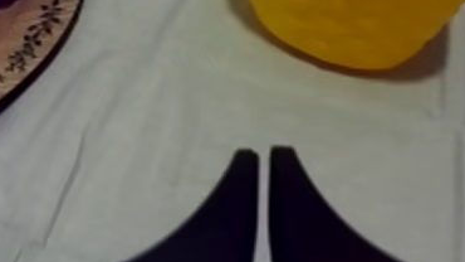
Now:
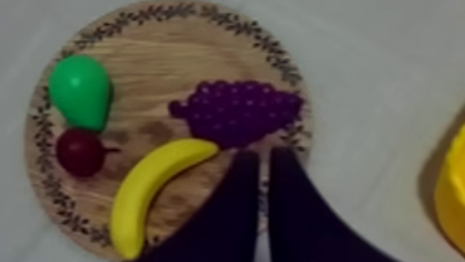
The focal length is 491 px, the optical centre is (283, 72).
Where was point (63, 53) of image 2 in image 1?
out of view
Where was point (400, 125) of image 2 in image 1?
out of view
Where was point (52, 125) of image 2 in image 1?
out of view
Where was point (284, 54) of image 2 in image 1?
out of view
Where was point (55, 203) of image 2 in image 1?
out of view
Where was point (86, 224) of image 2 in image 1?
out of view
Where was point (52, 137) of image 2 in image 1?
out of view
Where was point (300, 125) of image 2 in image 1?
out of view
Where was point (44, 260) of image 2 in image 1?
out of view
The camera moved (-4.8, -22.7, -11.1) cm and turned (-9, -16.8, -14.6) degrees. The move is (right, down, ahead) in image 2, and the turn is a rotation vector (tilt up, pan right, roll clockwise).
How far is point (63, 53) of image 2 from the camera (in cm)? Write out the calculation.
Match in image 1: out of view, so can't triangulate
Depth ≈ 52.0 cm
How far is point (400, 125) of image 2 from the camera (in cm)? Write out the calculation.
Match in image 1: out of view, so can't triangulate
Depth ≈ 51.5 cm
